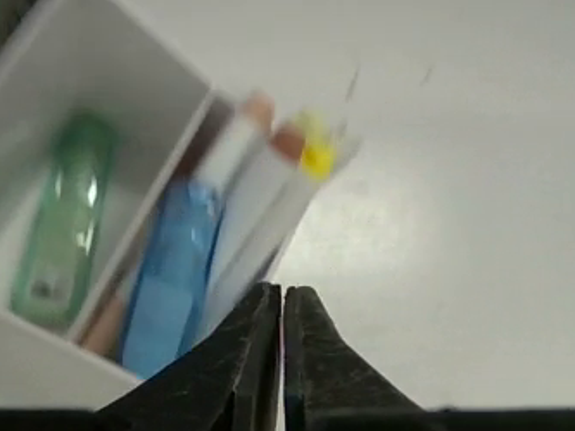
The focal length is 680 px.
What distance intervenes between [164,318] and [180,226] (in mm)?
36

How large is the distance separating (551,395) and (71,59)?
0.268 meters

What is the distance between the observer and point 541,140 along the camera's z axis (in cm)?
36.4

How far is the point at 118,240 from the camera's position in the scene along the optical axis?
283 mm

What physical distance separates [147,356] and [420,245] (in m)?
0.151

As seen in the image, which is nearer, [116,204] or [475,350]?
[116,204]

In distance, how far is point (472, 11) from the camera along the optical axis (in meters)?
0.372

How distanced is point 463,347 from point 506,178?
9.3 cm

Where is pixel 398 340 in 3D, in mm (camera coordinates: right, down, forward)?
(52, 59, 314)

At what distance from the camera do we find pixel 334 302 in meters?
0.310

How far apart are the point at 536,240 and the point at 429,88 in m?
0.097

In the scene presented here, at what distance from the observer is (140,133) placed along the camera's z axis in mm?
257

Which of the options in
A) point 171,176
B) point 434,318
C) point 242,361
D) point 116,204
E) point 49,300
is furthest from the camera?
point 434,318

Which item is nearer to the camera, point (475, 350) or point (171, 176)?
point (171, 176)

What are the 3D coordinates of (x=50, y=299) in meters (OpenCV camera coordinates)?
(-0.089, 0.032, 0.257)

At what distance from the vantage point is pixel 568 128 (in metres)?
0.372

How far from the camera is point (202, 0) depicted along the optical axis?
32.8cm

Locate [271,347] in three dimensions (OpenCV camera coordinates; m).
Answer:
(-0.002, 0.021, 0.106)

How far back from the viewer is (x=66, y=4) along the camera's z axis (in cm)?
19.6

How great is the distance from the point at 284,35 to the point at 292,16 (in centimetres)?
1.2

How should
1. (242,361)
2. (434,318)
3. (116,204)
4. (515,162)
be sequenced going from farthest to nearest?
(515,162), (434,318), (116,204), (242,361)

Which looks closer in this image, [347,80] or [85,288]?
[85,288]

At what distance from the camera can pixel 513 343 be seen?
33.1 centimetres
